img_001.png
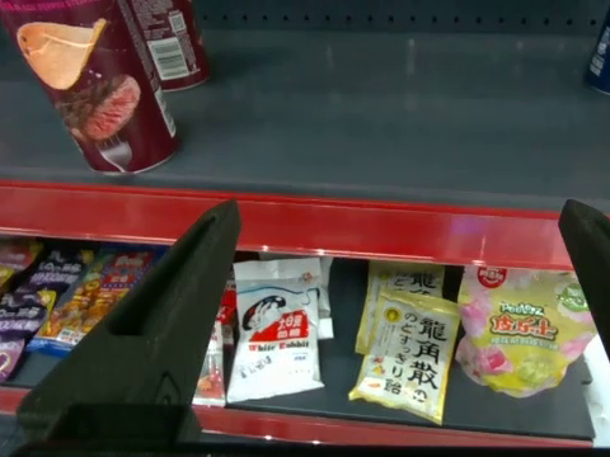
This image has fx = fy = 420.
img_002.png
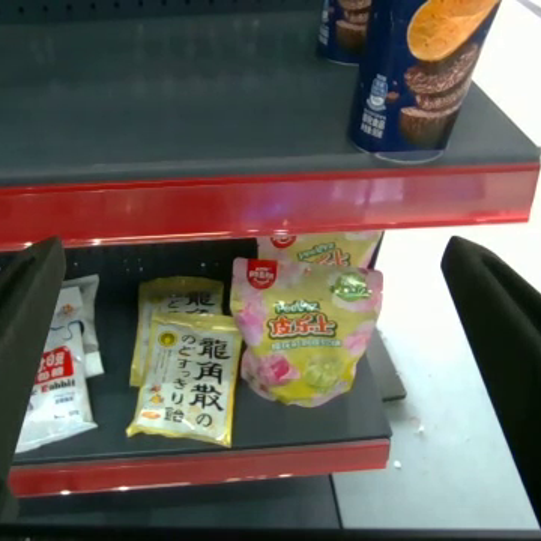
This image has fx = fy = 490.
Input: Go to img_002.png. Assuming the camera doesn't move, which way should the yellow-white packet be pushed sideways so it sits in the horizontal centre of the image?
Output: right
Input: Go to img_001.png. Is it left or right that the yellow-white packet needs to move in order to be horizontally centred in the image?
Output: left
